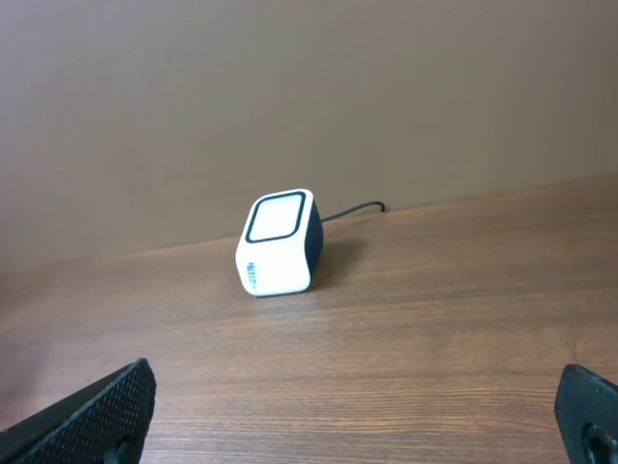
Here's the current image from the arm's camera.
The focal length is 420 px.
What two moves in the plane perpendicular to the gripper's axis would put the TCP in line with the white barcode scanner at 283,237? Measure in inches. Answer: 3.4 inches left, 5.6 inches down
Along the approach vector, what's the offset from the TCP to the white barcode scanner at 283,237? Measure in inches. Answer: 14.6 inches
